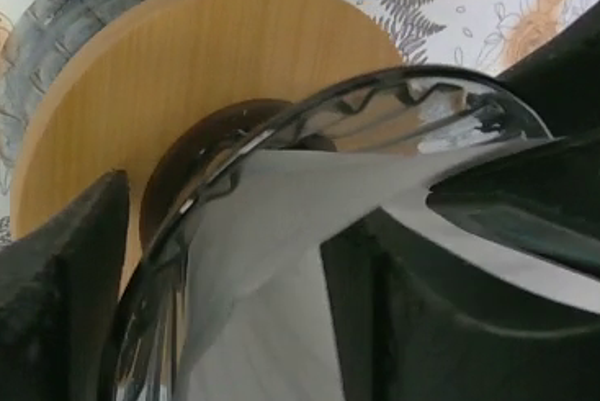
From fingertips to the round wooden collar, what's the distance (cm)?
3.6 cm
